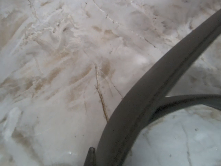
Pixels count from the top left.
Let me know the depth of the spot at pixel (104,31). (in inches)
~4.5 in

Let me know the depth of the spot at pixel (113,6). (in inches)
~4.7 in

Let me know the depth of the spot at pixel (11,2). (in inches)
~4.7 in

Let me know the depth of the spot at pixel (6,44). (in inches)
~4.3 in

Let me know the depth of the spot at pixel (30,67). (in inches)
~4.1 in

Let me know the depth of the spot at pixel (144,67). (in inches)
~4.2 in

